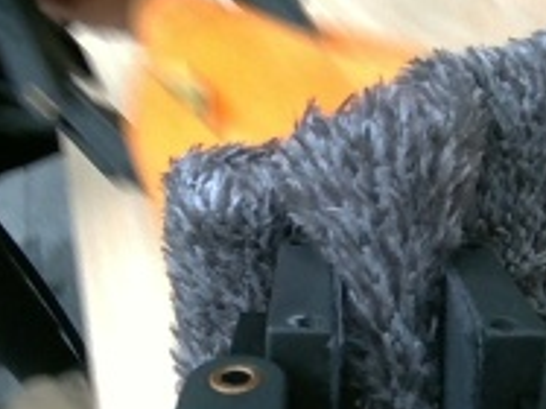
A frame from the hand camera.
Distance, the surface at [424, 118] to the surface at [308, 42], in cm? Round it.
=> approx 8 cm
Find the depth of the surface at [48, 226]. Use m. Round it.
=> Somewhere near 1.61 m.
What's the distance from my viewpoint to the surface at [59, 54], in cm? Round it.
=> Approximately 20 cm.
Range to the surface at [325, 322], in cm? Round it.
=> 7 cm, roughly.
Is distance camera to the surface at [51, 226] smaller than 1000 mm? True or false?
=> false
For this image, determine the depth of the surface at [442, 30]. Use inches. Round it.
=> Roughly 13 in.
